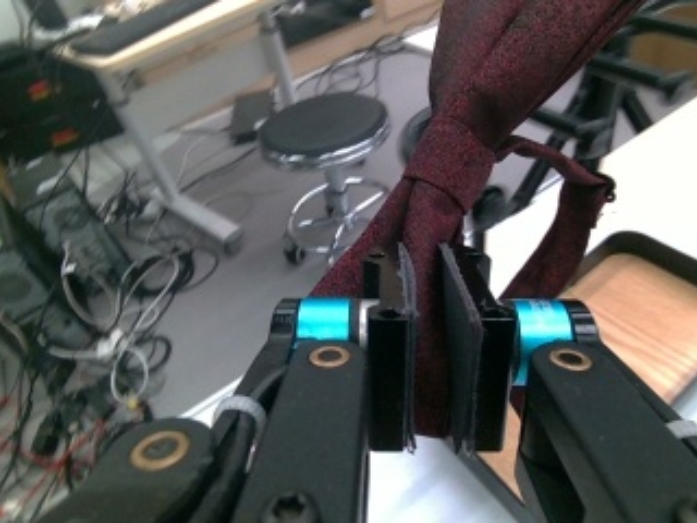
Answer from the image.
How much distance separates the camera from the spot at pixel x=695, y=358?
10.5 inches
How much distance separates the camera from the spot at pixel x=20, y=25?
50.6 inches
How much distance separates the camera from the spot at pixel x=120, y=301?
56.7 inches
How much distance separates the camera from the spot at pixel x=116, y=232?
67.2 inches
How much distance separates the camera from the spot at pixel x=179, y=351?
50.8 inches
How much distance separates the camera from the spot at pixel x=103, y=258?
57.3 inches
